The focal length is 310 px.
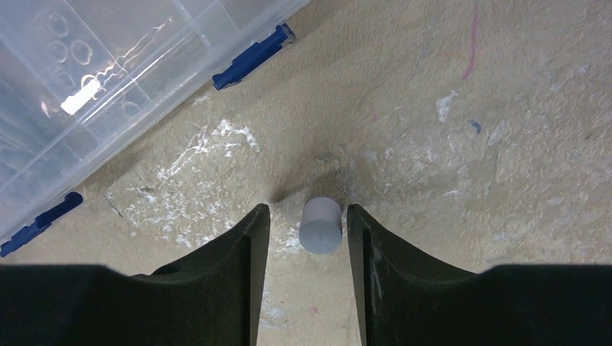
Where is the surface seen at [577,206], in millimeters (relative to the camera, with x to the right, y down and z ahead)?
(129, 14, 150)

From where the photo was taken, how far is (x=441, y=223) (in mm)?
158

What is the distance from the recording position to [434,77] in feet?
0.427

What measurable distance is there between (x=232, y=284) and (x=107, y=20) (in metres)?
0.118

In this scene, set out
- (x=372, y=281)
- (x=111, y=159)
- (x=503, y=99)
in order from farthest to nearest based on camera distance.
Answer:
(x=111, y=159) → (x=503, y=99) → (x=372, y=281)

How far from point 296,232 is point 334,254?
0.024 metres

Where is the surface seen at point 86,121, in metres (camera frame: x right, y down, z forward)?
(-0.075, -0.019, 0.103)

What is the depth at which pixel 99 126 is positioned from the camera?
10.4cm

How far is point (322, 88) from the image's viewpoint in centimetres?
13.5

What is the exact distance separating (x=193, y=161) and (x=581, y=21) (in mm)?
173

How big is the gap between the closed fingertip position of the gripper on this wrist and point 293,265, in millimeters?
36

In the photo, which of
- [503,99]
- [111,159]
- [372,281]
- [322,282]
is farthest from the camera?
[322,282]

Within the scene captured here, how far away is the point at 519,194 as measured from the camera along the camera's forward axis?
0.149 metres

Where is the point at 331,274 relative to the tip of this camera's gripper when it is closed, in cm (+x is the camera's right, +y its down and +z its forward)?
(1.3, 2.8, 2.7)

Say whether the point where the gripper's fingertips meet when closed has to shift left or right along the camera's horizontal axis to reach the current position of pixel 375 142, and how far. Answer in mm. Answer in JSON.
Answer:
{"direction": "right", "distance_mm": 31}

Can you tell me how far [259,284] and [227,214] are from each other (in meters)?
0.040

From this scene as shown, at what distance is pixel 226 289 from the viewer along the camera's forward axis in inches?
3.75

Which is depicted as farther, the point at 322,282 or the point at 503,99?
the point at 322,282

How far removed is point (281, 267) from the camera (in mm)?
175

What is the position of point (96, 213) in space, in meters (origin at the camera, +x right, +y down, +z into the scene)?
(-0.117, 0.019, 0.168)

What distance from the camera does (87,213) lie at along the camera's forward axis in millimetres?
169

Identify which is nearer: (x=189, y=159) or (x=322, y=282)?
(x=189, y=159)

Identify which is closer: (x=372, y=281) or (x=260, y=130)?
(x=372, y=281)

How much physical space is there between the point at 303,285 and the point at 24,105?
16.4cm

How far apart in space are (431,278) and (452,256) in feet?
0.344

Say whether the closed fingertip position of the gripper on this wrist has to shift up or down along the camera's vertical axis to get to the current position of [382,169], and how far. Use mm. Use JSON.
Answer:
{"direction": "up", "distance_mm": 30}

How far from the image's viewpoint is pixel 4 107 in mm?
143
